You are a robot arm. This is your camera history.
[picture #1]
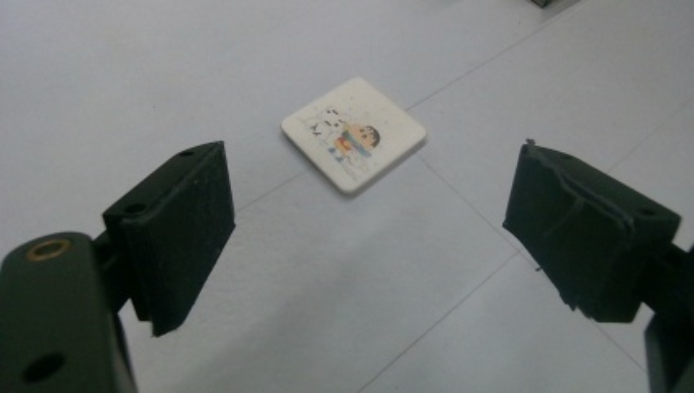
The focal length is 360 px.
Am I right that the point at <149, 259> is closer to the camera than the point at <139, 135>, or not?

Yes.

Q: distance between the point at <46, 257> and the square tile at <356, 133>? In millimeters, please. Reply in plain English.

Roughly 139 millimeters in a straight line.

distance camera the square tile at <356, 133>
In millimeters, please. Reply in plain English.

It's 182 millimeters away.

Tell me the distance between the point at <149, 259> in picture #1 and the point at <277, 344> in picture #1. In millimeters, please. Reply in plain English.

About 82 millimeters.

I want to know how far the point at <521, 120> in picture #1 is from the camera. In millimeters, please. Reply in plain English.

I'd estimate 191 millimeters.

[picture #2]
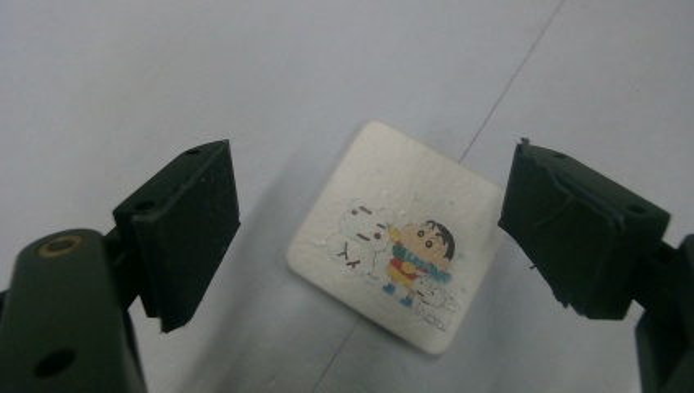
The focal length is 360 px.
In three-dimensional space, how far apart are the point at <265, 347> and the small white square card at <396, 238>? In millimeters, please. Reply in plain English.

~53 millimeters

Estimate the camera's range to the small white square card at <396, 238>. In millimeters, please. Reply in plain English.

The small white square card at <396, 238> sits about 112 millimeters away.

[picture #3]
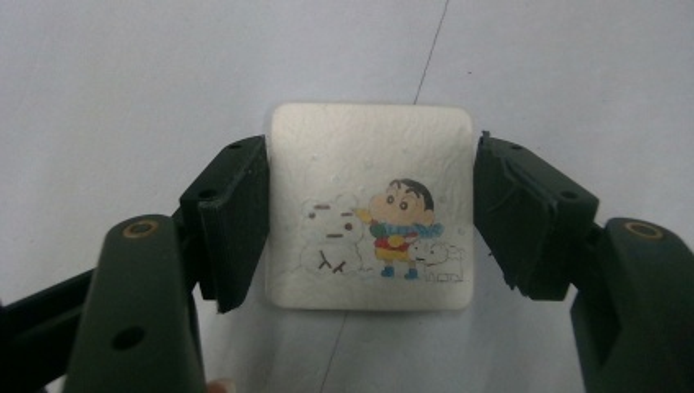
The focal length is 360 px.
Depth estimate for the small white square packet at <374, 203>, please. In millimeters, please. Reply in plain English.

Depth: 89 millimeters.

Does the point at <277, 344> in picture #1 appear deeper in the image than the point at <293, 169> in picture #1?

No.

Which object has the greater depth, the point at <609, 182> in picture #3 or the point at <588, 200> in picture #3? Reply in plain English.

the point at <609, 182> in picture #3

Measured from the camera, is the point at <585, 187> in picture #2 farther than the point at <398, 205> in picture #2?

No.

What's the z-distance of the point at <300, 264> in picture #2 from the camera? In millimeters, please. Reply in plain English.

111 millimeters.

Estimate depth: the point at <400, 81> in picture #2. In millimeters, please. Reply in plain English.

The point at <400, 81> in picture #2 sits about 130 millimeters away.

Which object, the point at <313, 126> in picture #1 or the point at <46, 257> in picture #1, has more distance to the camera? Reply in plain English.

The point at <313, 126> in picture #1 lies farther out.

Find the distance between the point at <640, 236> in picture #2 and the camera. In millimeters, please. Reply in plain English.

About 65 millimeters.

